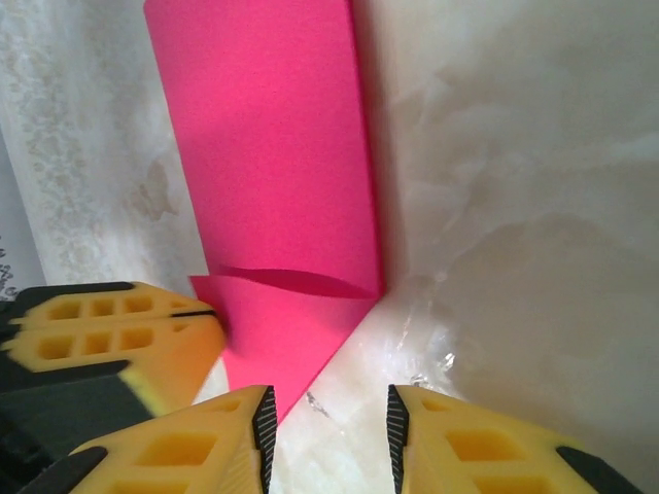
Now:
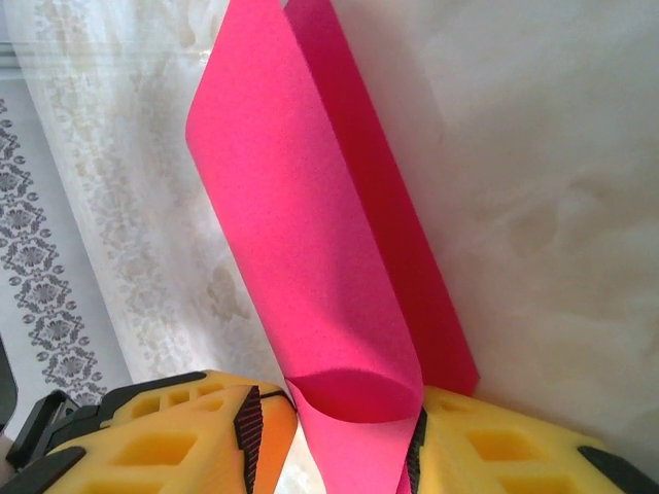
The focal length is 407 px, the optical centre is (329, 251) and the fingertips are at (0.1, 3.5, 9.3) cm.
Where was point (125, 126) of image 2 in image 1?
[67, 9]
